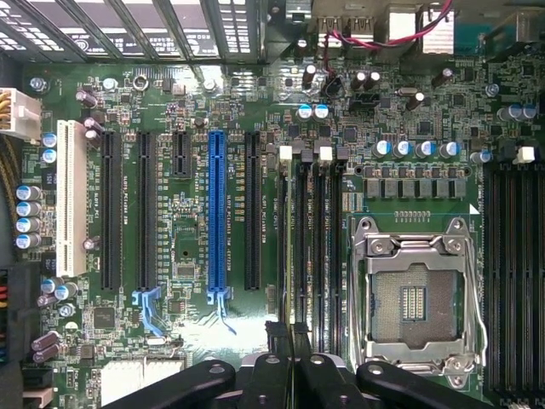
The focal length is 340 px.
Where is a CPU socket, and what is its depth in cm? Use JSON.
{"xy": [415, 311], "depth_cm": 20.2}
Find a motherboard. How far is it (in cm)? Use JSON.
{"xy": [220, 202], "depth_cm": 19.8}
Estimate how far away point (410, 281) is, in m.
0.202
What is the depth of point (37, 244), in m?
0.196
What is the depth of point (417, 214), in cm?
20.5
